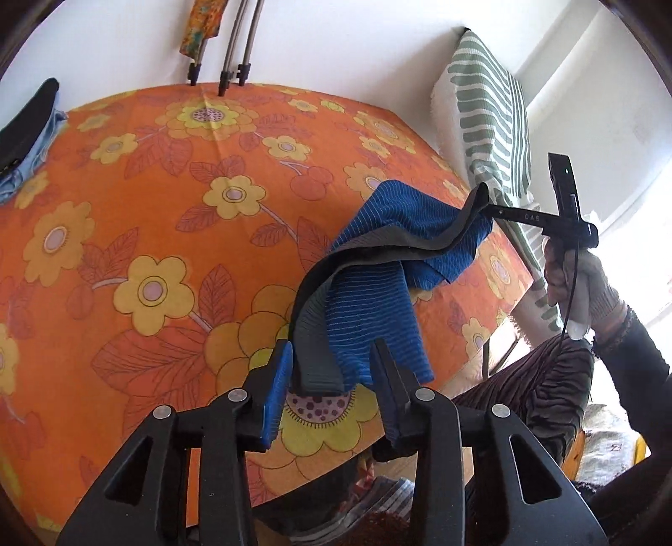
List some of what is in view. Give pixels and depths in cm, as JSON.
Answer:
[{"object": "orange flowered cloth", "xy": [147, 209], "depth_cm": 19.9}, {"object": "dark grey waistband", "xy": [313, 303], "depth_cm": 19.1}, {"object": "green-striped cover", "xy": [491, 109], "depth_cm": 50.6}, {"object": "pants", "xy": [378, 269], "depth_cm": 22.5}]

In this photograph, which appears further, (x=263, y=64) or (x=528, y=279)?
(x=528, y=279)

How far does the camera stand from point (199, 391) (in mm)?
148

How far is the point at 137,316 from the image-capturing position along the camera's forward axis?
15.4 centimetres

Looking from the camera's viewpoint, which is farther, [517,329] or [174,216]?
[517,329]

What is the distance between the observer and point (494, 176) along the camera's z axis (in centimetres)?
58.5

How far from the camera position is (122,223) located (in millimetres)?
181

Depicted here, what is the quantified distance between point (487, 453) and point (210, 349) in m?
0.175

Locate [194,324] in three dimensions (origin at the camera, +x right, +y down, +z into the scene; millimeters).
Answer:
(-102, 33, 171)

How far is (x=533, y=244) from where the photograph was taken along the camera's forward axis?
2.540 ft

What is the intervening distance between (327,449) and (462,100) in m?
0.802

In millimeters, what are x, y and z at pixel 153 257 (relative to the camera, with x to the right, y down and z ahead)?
(-150, -19, 182)

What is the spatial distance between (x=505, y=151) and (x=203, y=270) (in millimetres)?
955

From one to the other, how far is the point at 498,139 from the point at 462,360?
737 millimetres

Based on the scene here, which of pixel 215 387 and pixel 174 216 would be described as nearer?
pixel 215 387

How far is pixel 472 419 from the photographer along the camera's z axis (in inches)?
2.57

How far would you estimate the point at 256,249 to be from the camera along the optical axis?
22.6cm

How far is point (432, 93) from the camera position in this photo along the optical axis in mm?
582
